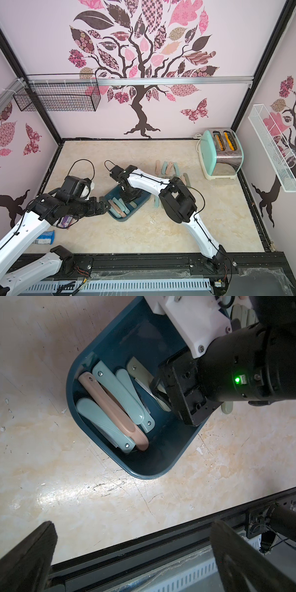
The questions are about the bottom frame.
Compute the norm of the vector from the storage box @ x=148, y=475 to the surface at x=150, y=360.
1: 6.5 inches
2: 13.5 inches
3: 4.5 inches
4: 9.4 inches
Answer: 1
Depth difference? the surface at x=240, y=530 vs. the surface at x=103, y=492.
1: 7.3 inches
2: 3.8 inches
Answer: 1
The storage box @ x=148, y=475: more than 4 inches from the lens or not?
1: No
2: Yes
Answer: 2
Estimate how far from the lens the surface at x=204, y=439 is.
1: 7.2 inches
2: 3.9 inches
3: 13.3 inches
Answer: 3
